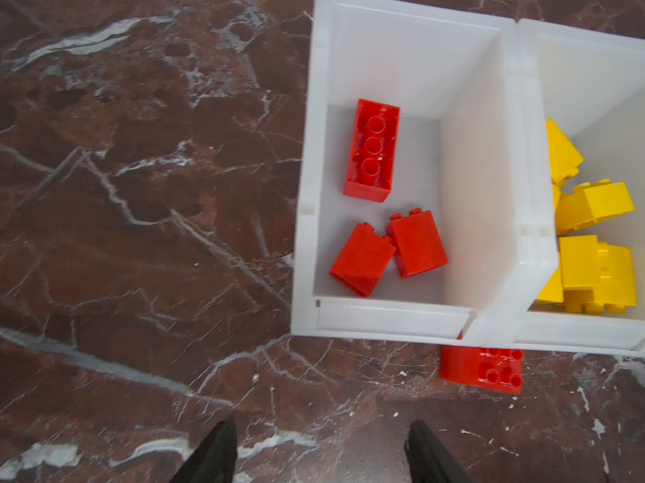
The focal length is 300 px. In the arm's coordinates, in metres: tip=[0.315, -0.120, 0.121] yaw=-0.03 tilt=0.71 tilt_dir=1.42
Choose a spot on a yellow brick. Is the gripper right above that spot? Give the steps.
Yellow brick: pixel (597, 202)
Spot straight below the gripper: (301, 388)
Gap right in the image ≈ 0.187 m
Gap up in the image ≈ 0.110 m
Image right, in the arm's axes = (cos(yaw), sin(yaw)) = (cos(-0.03), sin(-0.03)) = (1.000, -0.030)
Image up, in the arm's axes = (-sin(yaw), cos(yaw)) = (0.030, 1.000)
Move = gap right * image right + gap up * image up = 0.187 * (1.000, -0.030) + 0.110 * (0.030, 1.000) = (0.190, 0.104) m
Goal = tip + move = (0.315, -0.120) + (0.190, 0.104) = (0.505, -0.016) m
Distance to move = sqrt(0.190^2 + 0.104^2) = 0.217 m
Lined up (within 0.02 m)? 0.217 >= 0.02, so no
